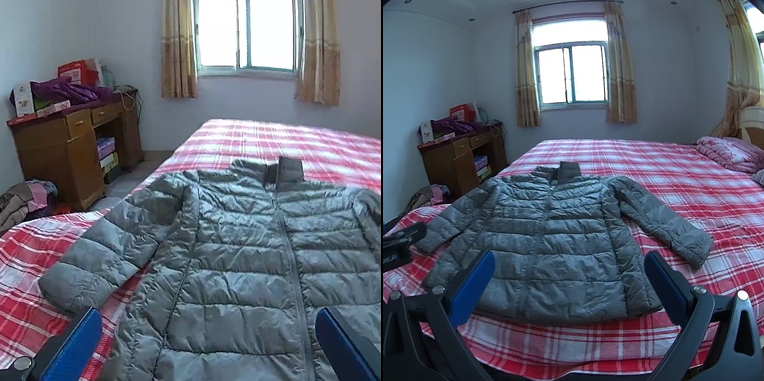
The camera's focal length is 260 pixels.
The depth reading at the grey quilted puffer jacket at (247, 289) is 0.33 meters.
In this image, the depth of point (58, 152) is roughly 1.55 meters.
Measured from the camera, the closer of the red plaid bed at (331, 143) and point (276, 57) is the red plaid bed at (331, 143).
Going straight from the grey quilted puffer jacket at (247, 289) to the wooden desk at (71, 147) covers 1.54 meters.
